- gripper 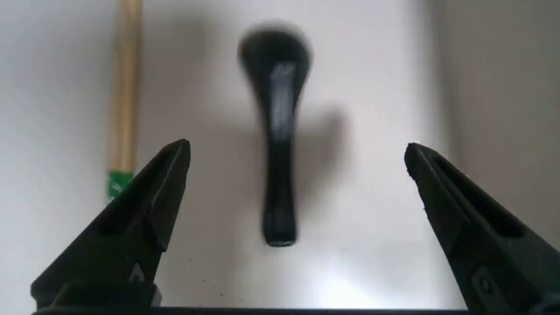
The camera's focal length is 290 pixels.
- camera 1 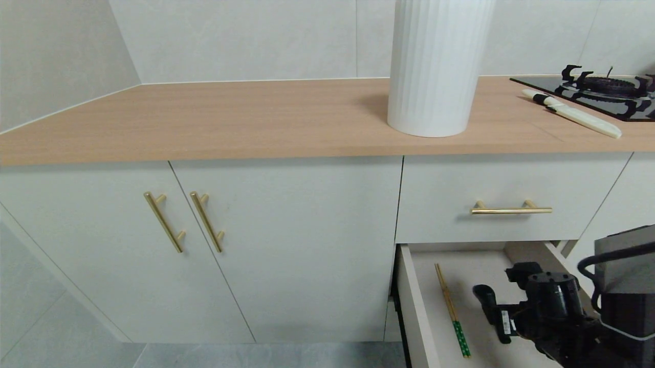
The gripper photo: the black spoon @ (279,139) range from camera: 188mm
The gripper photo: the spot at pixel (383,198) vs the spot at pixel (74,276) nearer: the spot at pixel (74,276)
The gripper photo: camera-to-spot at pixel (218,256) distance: 181mm
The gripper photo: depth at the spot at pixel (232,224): 184mm
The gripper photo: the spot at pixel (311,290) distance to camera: 184mm
